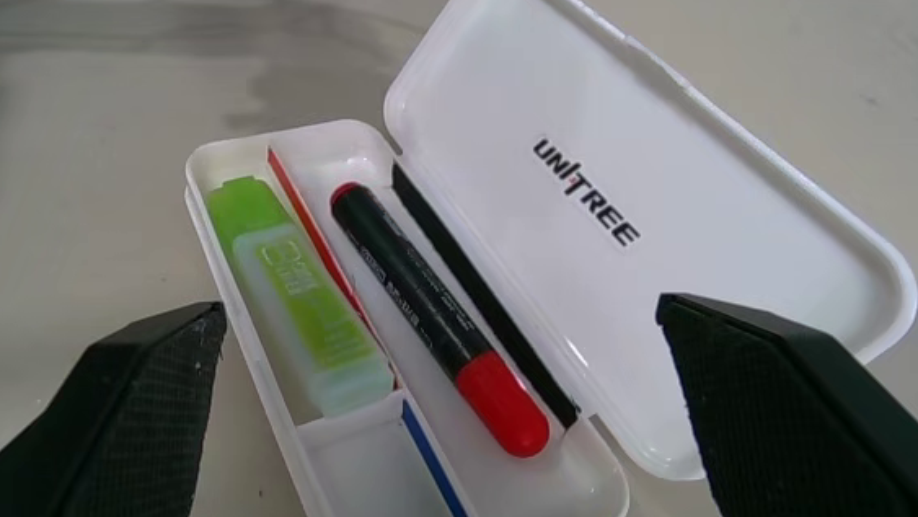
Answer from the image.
> After rotating the image a quarter turn to the right, would the lid sit below or above the green marker seen at 328,357?
below
> If this photo were turned upside down, would the red marker seen at 437,317 show up to the left or right of the lid?
right
